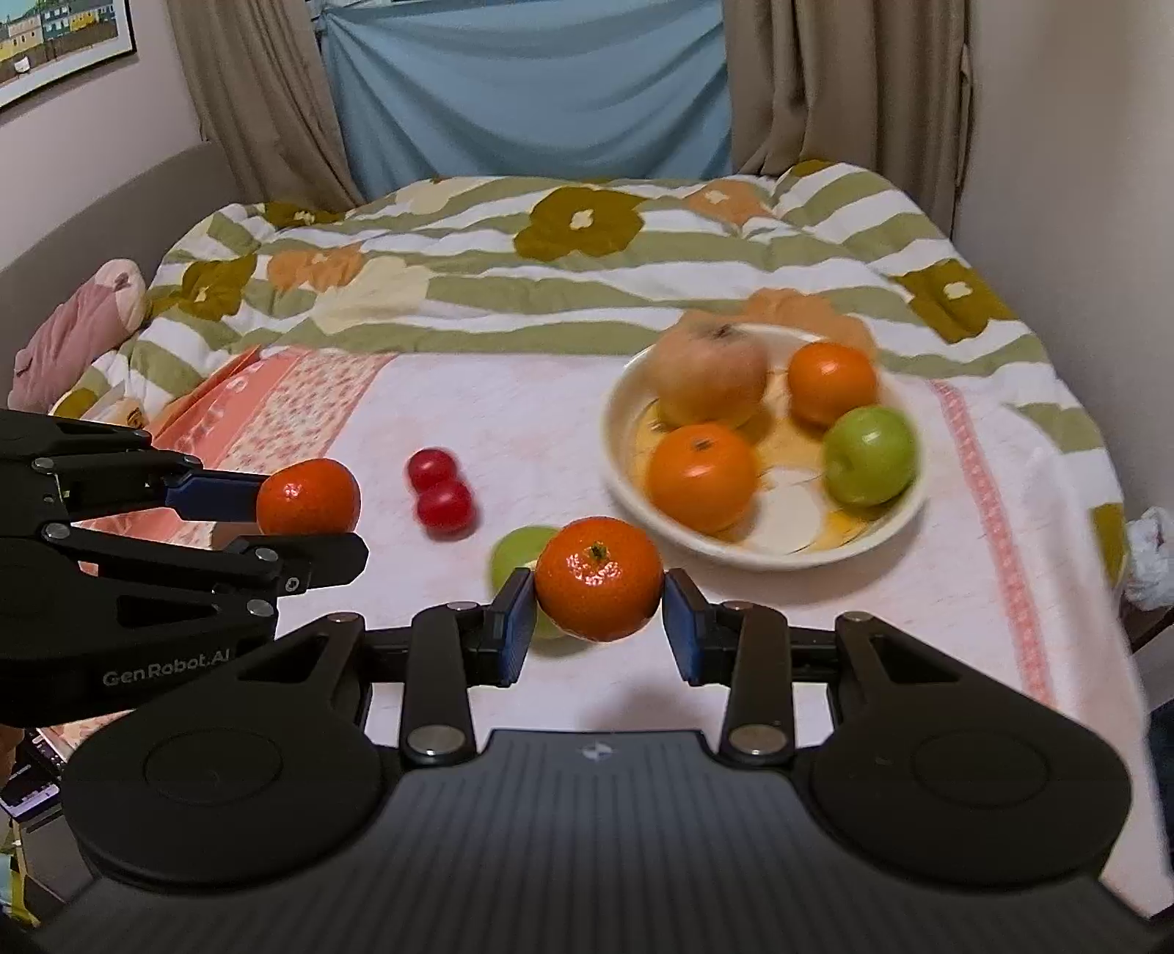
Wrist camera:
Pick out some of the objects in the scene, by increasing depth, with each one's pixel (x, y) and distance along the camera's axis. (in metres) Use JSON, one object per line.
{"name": "orange fruit", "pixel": [599, 579], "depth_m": 0.129}
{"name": "orange fruit", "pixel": [320, 495], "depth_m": 0.163}
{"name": "green apple", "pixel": [522, 547], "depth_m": 0.238}
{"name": "white tablecloth", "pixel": [1000, 571], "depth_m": 0.242}
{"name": "green apple", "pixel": [870, 452], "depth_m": 0.254}
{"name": "orange fruit", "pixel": [704, 477], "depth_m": 0.257}
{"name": "orange fruit", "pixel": [826, 381], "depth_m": 0.299}
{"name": "white plate", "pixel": [632, 393], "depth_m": 0.342}
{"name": "striped floral blanket", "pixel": [833, 251], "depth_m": 0.791}
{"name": "beige curtain", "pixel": [879, 86], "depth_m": 0.948}
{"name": "beige curtain", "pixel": [254, 72], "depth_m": 1.037}
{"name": "blue curtain", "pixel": [422, 89], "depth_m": 1.250}

